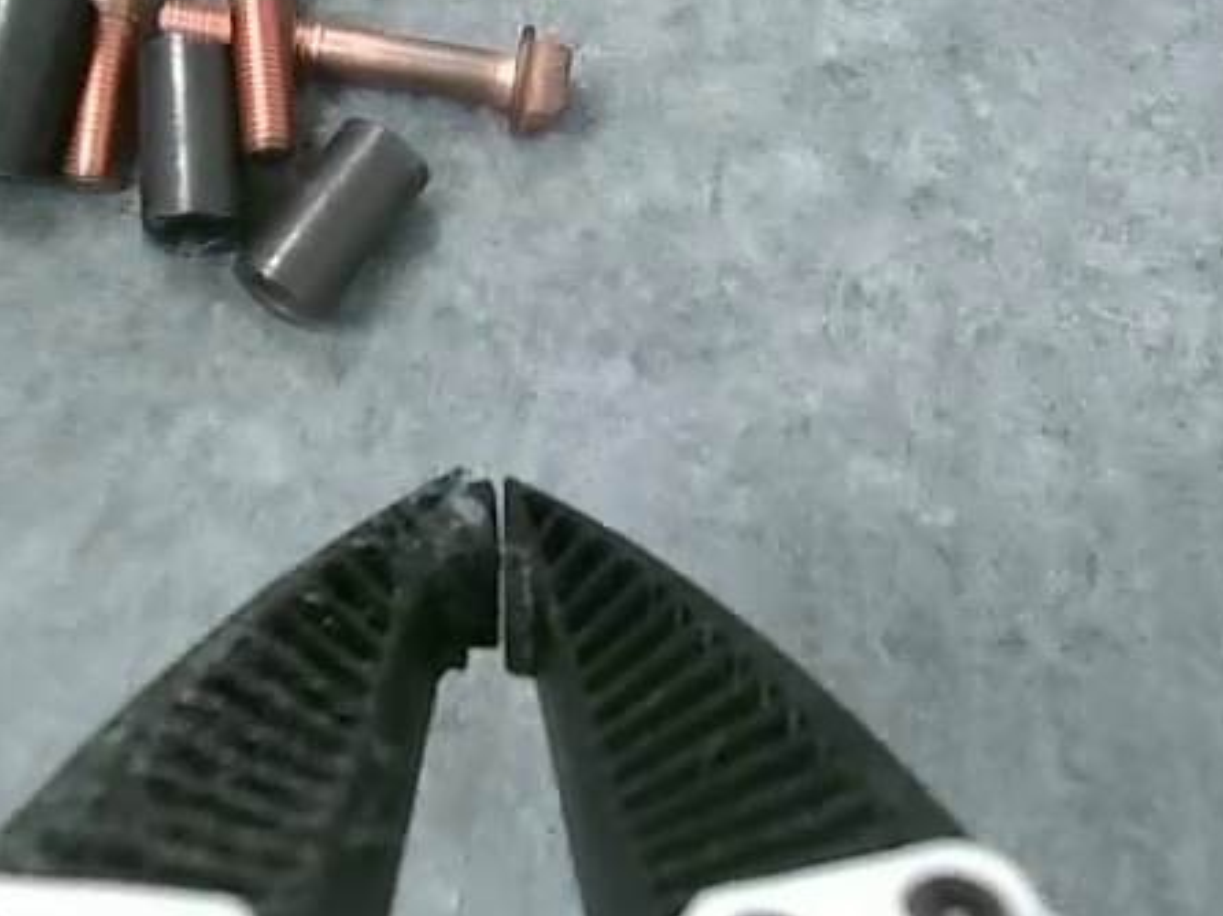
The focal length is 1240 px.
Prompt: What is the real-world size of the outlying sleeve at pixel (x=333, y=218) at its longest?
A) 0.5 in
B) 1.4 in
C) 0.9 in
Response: B

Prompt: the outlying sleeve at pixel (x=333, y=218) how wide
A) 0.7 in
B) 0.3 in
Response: A

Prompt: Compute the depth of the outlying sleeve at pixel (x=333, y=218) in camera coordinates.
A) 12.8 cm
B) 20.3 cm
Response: B

